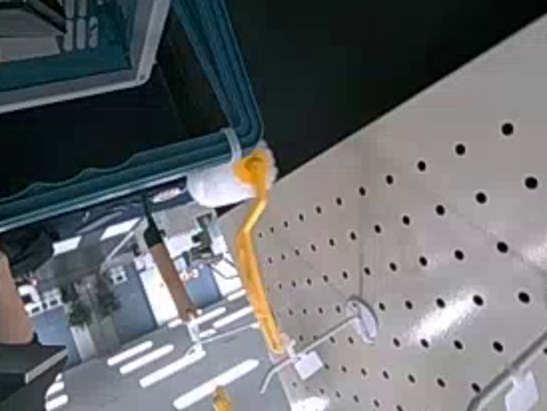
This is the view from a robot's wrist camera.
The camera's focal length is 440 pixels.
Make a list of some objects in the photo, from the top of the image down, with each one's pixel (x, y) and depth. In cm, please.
yellow plastic tool: [252, 170]; 28.7 cm
metal pegboard hook: [362, 318]; 34.6 cm
white paper tag: [306, 366]; 31.5 cm

